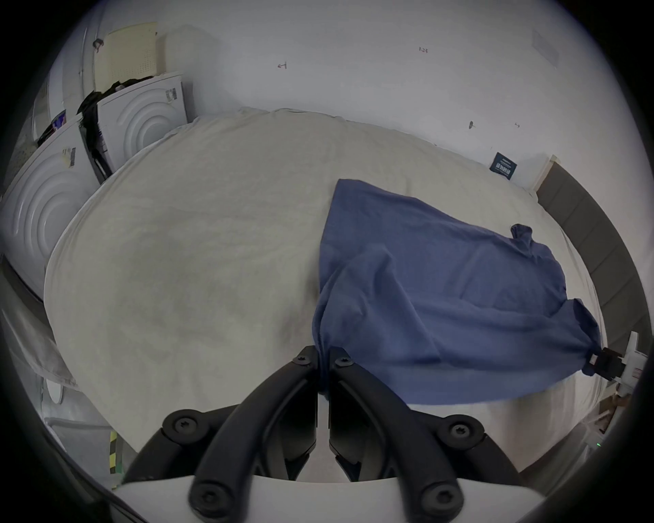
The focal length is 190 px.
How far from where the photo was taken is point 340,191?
308 mm

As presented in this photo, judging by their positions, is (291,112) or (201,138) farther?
(291,112)

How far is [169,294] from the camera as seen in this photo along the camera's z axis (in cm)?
18.0

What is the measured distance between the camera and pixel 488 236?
0.947 ft

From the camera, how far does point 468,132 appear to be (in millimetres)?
673

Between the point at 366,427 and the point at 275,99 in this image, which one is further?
the point at 275,99

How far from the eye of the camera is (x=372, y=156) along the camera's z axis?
44.2 centimetres

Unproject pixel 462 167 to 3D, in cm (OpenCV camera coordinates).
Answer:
(51.9, -36.8, 56.9)

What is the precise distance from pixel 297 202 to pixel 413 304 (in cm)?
22.0

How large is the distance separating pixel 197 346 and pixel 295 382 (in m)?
0.150

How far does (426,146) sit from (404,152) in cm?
24.5

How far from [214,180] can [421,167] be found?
1.681ft

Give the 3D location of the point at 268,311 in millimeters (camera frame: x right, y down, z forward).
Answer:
(-60, 50, 190)

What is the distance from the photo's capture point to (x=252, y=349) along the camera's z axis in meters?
0.165

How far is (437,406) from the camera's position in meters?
0.145

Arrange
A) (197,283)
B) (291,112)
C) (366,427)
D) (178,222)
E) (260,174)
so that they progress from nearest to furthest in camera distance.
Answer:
(366,427) → (197,283) → (178,222) → (260,174) → (291,112)

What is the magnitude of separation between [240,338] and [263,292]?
0.054 m

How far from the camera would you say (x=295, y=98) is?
0.751m

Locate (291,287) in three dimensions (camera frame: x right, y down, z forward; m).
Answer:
(-0.040, 0.027, 0.208)

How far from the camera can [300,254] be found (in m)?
0.235

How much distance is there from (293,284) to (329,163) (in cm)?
29.9

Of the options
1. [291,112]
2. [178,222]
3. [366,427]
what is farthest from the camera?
[291,112]

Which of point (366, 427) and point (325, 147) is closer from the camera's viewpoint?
point (366, 427)
